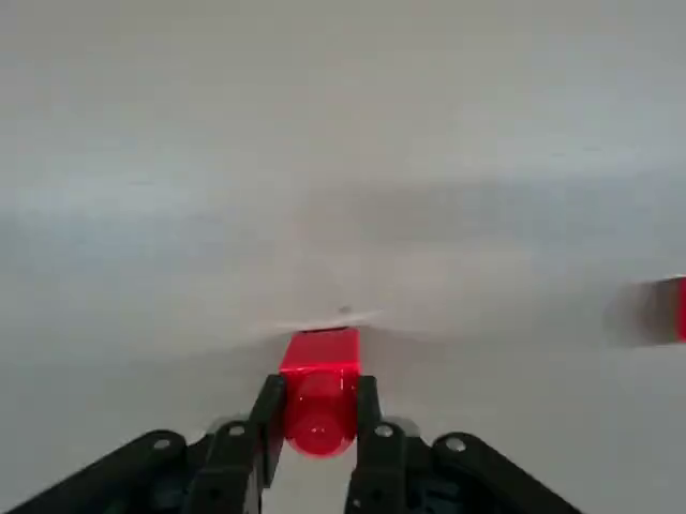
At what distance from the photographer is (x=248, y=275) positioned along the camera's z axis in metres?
0.195

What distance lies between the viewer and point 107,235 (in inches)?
7.54

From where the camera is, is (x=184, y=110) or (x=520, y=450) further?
(x=520, y=450)

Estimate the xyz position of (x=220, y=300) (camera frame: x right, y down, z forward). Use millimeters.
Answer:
(-59, 18, 196)

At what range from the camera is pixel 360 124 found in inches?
7.42

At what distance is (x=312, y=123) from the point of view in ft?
0.616

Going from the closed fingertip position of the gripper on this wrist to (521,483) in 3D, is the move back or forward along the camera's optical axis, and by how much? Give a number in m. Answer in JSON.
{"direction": "back", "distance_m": 0.068}

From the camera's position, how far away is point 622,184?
0.194 metres

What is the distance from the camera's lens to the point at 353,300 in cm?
19.7

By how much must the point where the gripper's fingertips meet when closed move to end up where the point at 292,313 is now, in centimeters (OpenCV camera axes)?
(-1.7, -2.7, 4.1)

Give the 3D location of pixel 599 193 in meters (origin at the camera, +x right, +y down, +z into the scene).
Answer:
(0.120, -0.033, 0.194)

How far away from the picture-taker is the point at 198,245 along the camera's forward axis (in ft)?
0.633

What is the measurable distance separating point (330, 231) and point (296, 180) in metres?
0.028

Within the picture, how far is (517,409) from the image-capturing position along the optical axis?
0.674 ft

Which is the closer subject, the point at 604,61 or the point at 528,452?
the point at 604,61

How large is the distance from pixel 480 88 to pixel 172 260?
0.163 metres

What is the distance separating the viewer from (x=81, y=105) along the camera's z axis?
185mm

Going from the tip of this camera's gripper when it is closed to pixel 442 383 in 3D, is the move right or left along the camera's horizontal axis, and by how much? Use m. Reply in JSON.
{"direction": "right", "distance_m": 0.056}

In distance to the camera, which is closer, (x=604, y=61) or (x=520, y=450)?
(x=604, y=61)

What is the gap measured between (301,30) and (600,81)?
13.8 cm

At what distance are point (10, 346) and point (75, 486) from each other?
15.0 centimetres

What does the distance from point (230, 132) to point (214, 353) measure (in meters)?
0.104

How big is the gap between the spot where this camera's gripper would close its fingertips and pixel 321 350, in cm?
2.2

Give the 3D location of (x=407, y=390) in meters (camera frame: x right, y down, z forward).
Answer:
(0.031, 0.062, 0.203)
